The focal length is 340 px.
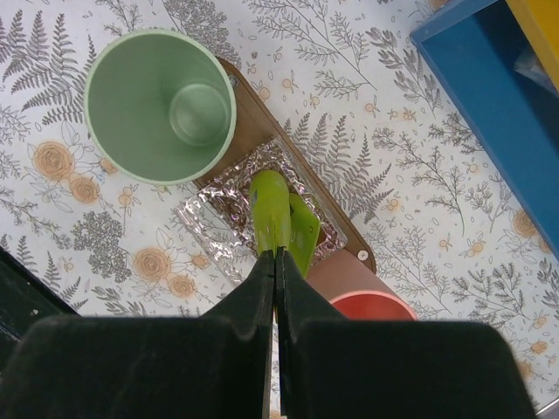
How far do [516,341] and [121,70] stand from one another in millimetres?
520

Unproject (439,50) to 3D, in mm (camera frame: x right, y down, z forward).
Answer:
(155, -158, 330)

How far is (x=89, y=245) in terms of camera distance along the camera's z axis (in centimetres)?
37.6

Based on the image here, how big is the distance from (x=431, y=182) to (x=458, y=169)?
31 millimetres

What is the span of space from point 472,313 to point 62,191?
0.493 metres

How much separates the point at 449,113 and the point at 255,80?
8.05 inches

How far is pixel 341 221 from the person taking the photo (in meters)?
0.353

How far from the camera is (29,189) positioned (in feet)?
1.174

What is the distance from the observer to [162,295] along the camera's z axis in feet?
1.293

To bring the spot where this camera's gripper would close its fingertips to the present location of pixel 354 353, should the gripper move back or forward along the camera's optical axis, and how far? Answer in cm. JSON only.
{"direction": "back", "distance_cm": 11.7}

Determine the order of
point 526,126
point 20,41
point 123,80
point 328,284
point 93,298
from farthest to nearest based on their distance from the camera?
point 93,298 → point 526,126 → point 20,41 → point 328,284 → point 123,80

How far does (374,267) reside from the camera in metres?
0.368

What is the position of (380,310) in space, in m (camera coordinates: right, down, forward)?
(0.089, 0.086, 0.304)

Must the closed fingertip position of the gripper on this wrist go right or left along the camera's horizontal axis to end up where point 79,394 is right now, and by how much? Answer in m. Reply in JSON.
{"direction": "left", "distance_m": 0.016}

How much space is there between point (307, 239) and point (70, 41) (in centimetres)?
30.7

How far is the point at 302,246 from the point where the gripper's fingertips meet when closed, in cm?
5.9

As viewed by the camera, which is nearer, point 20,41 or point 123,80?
point 123,80

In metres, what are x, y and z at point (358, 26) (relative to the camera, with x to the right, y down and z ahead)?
(0.077, -0.183, 0.333)

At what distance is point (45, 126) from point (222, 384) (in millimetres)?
397

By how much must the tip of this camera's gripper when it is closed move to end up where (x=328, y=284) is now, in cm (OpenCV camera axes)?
(3.8, 3.4, 10.9)

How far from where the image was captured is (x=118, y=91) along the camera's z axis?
0.720 feet

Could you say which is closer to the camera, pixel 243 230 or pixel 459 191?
pixel 243 230

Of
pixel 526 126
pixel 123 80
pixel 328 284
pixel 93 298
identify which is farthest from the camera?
pixel 93 298

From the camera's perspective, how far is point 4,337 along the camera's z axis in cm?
39.7

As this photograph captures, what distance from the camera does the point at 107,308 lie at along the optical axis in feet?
1.297

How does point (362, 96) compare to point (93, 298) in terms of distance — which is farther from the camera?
point (93, 298)

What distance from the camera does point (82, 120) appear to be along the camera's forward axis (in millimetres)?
343
